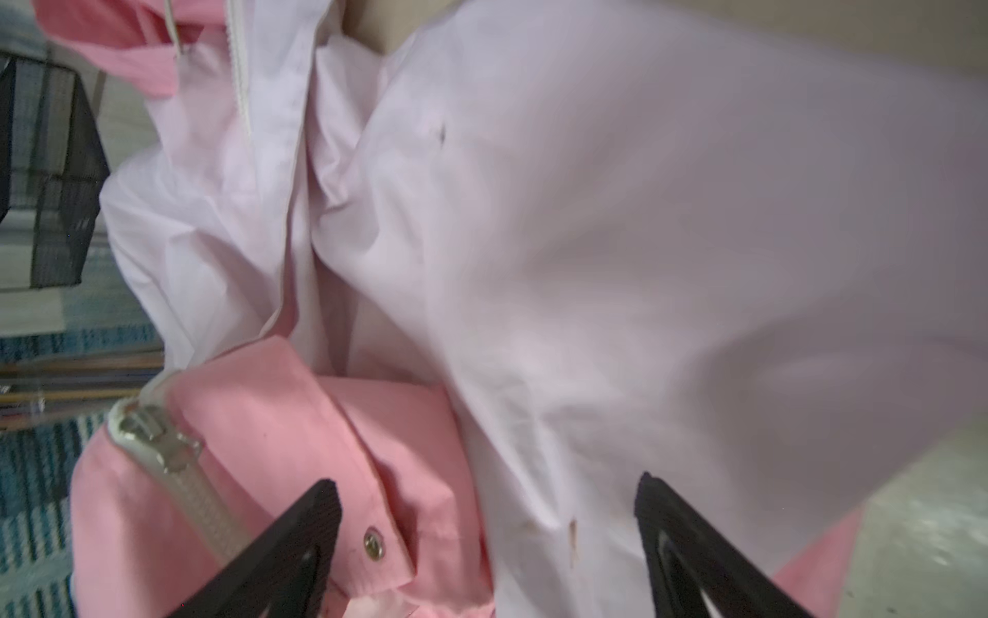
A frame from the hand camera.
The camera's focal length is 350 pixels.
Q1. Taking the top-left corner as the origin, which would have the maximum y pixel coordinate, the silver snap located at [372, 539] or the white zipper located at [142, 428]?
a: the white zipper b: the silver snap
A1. b

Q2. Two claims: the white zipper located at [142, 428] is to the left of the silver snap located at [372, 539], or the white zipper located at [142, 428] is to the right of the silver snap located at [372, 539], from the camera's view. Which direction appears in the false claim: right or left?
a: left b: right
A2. b

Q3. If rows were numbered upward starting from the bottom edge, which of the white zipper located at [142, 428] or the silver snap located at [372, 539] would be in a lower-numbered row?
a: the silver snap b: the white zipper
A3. a

